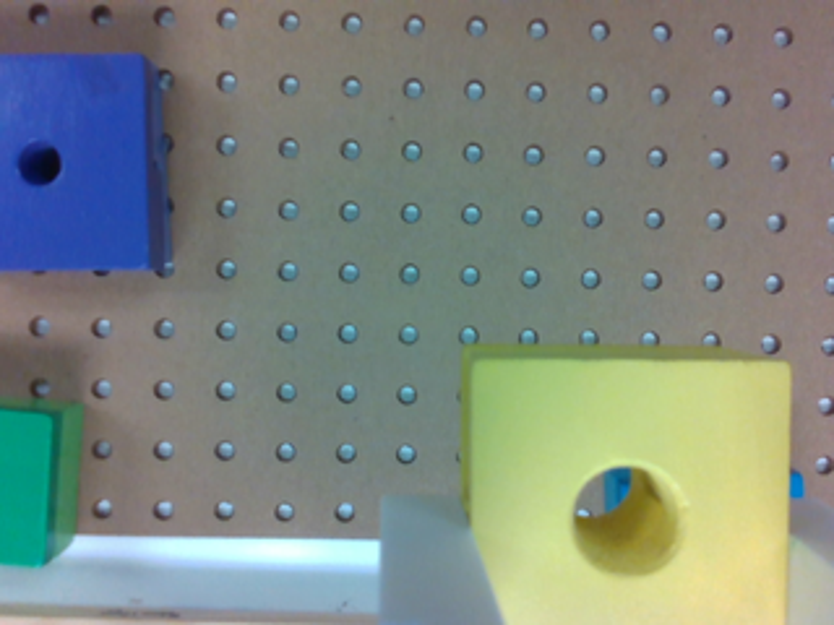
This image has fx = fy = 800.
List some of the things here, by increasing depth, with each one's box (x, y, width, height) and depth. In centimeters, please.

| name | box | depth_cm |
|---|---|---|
| blue block | [0, 55, 172, 216] | 30.0 |
| green block | [0, 398, 83, 170] | 30.7 |
| blue block | [605, 469, 26, 44] | 32.1 |
| blue block | [790, 469, 15, 31] | 33.1 |

